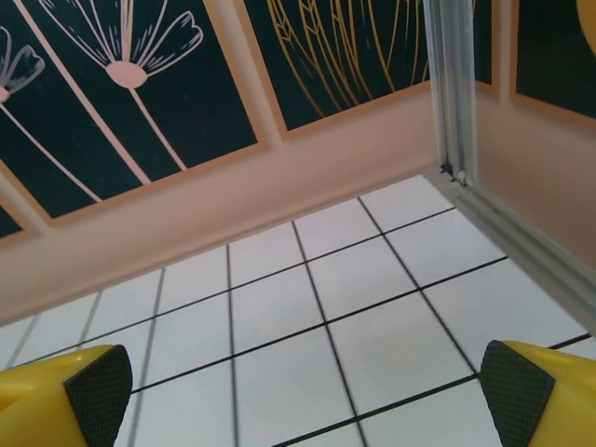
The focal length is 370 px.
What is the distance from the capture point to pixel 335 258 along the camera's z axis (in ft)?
1.454

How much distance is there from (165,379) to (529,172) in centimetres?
46.6

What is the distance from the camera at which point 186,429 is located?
0.323 meters

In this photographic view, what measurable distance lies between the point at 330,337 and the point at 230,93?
0.322 meters

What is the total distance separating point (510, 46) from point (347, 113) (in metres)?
0.202

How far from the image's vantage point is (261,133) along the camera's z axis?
50.2 cm

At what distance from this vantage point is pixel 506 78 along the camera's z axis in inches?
16.50

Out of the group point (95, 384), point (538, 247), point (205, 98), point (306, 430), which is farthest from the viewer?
point (205, 98)

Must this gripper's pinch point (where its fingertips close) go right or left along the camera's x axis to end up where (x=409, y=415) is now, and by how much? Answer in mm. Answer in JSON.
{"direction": "right", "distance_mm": 83}

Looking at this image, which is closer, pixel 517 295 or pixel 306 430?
pixel 306 430

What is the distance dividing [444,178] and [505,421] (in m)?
0.492

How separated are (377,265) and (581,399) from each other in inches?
13.91

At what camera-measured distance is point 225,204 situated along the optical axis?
0.546 meters

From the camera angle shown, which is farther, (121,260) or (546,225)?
(121,260)

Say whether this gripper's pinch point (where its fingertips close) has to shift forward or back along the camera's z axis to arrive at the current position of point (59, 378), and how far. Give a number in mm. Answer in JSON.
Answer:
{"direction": "back", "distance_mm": 21}

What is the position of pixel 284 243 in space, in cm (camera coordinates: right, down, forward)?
(-1.8, 2.2, 49.7)

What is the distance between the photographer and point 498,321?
317 mm

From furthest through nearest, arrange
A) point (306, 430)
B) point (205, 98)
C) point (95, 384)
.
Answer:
point (205, 98)
point (306, 430)
point (95, 384)

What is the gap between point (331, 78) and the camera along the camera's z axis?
1.581 feet

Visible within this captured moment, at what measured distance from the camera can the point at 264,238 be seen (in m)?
0.518

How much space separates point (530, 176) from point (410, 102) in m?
0.186

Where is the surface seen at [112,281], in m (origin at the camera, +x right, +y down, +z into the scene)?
(-0.282, 0.083, 0.557)

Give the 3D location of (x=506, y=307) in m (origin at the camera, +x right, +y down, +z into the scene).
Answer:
(0.186, 0.072, 0.325)

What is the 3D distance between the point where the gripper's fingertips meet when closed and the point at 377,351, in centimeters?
25.8

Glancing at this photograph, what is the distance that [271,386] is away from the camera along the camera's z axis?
0.332 metres

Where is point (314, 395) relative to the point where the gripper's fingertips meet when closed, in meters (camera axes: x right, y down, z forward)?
(0.012, 0.109, 0.221)

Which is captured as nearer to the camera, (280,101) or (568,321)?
(568,321)
